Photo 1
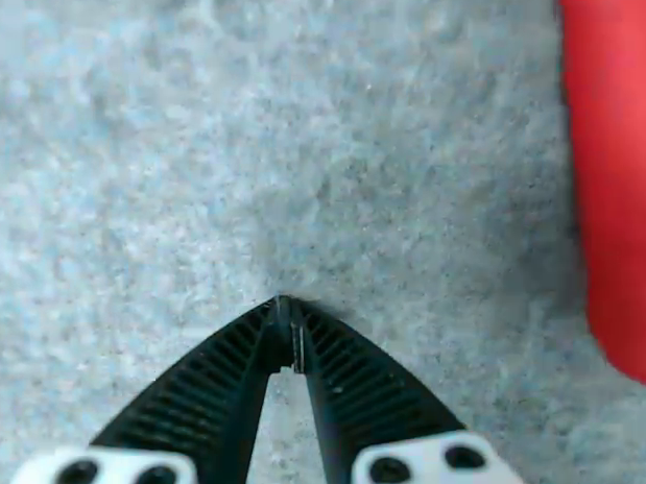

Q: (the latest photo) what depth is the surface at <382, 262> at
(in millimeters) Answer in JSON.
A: {"result_mm": 132}
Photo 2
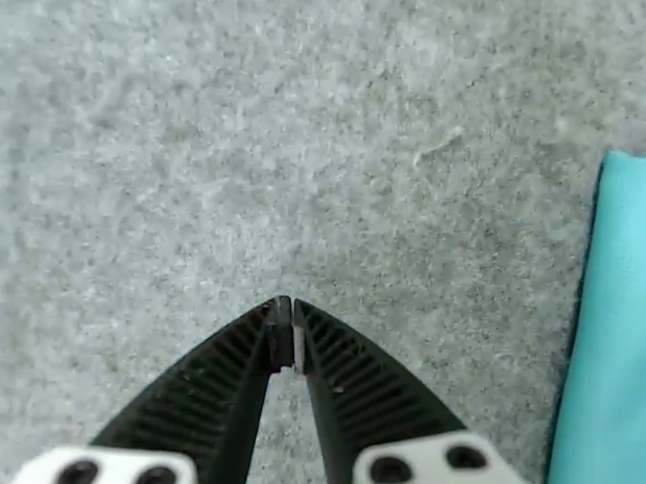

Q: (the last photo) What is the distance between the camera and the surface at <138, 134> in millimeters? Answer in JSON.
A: {"result_mm": 153}
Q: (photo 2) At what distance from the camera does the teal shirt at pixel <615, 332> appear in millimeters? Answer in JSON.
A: {"result_mm": 164}
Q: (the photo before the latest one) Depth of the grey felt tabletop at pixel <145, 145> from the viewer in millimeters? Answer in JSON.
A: {"result_mm": 122}
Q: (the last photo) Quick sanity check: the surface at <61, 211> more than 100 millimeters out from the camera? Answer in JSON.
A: {"result": true}
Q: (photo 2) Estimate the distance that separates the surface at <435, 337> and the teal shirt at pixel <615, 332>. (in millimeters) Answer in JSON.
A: {"result_mm": 59}
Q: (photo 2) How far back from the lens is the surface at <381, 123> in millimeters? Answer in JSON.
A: {"result_mm": 162}
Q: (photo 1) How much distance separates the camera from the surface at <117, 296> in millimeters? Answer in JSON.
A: {"result_mm": 135}
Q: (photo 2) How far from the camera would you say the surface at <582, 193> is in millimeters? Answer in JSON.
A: {"result_mm": 172}
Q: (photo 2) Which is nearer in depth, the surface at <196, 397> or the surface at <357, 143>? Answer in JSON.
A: {"result": "surface at <196, 397>"}
